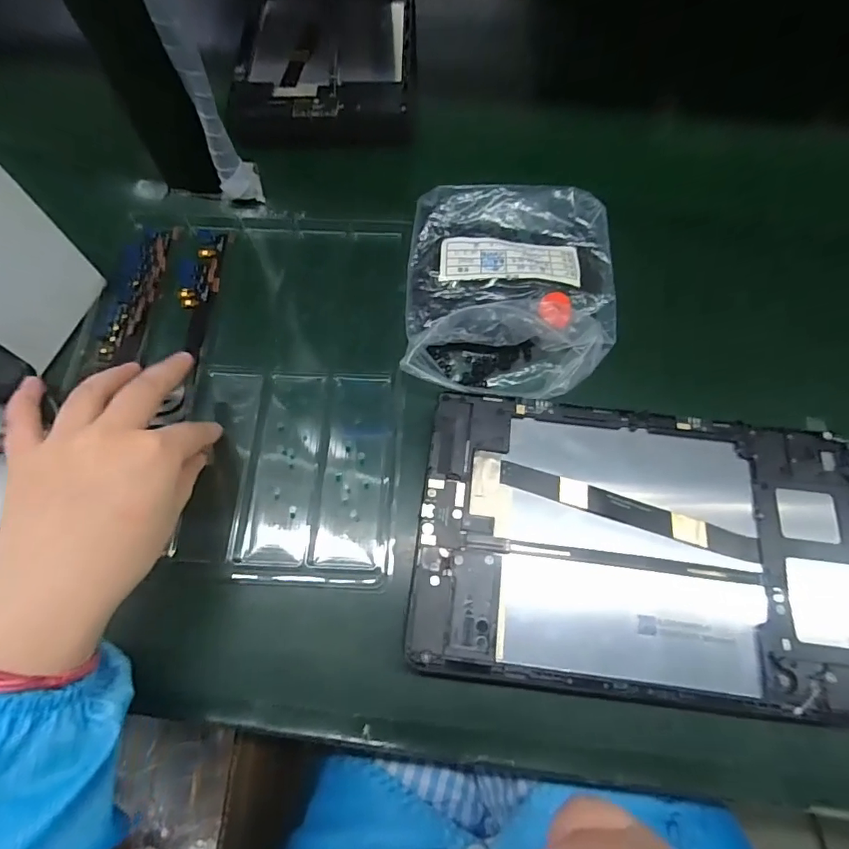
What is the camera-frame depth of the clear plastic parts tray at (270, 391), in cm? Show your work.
Edge pixels: (267, 207), (267, 581)
Real size across the line of sight ≈ 25.1 cm
Apparent size = 581 - 207 = 374 px
Focal length ≈ 500 px
Depth = focal length * real size / apparent size = 500 * 25.1 / 374 = 33.6 cm
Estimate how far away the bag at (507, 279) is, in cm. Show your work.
Edge pixels: (406, 291), (615, 291)
Real size across the line of sight ≈ 14.1 cm
Apparent size = 615 - 406 = 209 px
Depth = focal length * real size / apparent size = 500 * 14.1 / 209 = 33.7 cm
